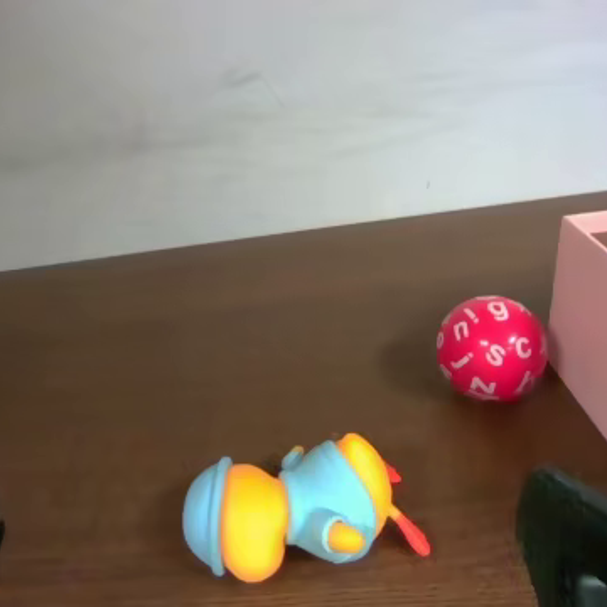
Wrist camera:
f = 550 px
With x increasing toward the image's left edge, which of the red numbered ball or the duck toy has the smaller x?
The red numbered ball
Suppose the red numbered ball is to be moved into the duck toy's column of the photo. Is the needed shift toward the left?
Yes
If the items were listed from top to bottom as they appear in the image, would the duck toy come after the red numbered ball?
Yes
